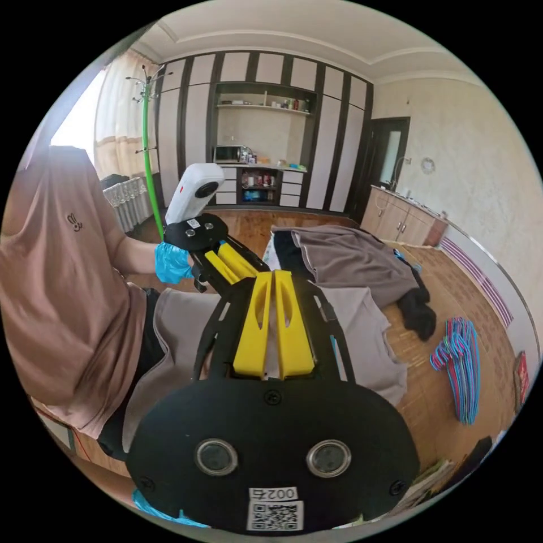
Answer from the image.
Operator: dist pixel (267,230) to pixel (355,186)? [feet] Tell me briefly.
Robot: ~12.1 feet
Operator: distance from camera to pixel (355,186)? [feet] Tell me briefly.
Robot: Looks like 15.2 feet.
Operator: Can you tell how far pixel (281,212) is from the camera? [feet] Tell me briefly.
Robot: Somewhere near 16.7 feet.
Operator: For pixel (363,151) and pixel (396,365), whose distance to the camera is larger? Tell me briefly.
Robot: The farther one is pixel (363,151).
